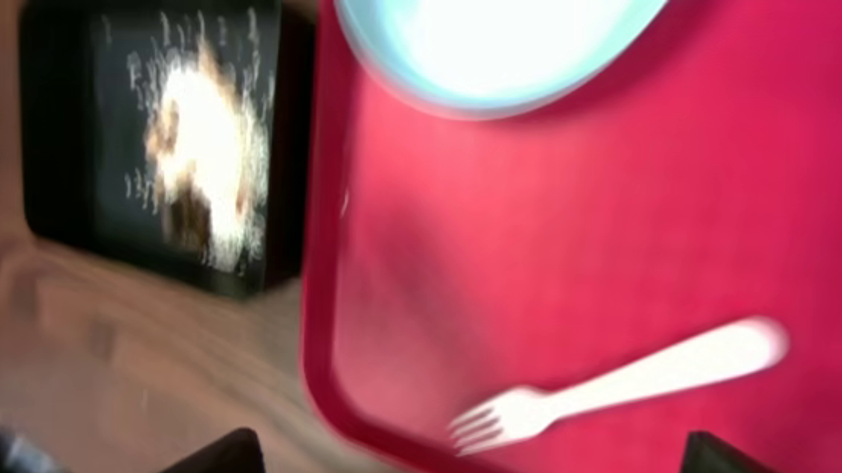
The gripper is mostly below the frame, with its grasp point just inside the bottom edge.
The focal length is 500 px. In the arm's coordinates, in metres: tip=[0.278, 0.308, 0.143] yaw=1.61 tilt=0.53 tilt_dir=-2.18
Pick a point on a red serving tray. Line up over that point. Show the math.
Red serving tray: pixel (722, 190)
Going straight down, the gripper lands at: (611, 311)
Gap right in the image: about 0.045 m
Gap up in the image: about 0.056 m
Image right, in the arm's axes = (cos(yaw), sin(yaw)) = (cos(1.61), sin(1.61)) = (-0.039, 0.999)
Image up, in the arm's axes = (-sin(yaw), cos(yaw)) = (-0.999, -0.039)
Move = gap right * image right + gap up * image up = 0.045 * (-0.039, 0.999) + 0.056 * (-0.999, -0.039) = (-0.058, 0.043) m
New position = tip + move = (0.278, 0.308) + (-0.058, 0.043) = (0.220, 0.351) m
Distance to move = sqrt((-0.058)^2 + 0.043^2) = 0.072 m
Lined up already (within 0.02 m)? 0.072 >= 0.02, so no
